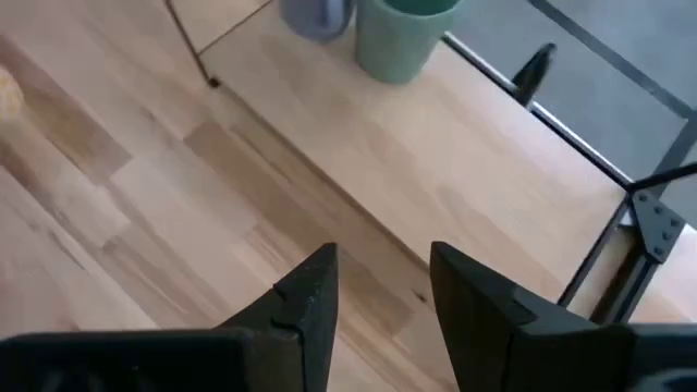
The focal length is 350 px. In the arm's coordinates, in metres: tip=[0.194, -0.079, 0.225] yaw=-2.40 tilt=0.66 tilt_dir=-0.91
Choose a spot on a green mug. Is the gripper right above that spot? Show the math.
Green mug: pixel (403, 26)
Where the gripper would land: (348, 291)
Offset right in the picture ≈ 0.033 m
Offset up in the picture ≈ 0.190 m
Picture right, in the arm's axes = (cos(yaw), sin(yaw)) = (cos(-2.40), sin(-2.40)) = (-0.737, -0.675)
Picture up, in the arm's axes = (-sin(yaw), cos(yaw)) = (0.675, -0.737)
Move = offset right · picture right + offset up · picture up = 0.033 · (-0.737, -0.675) + 0.190 · (0.675, -0.737) = (0.104, -0.162) m
New position = tip + move = (0.194, -0.079) + (0.104, -0.162) = (0.298, -0.241) m
Distance to move = √(0.104² + (-0.162)²) = 0.193 m
Lined up (within 0.02 m)? 0.193 ≥ 0.02, so no
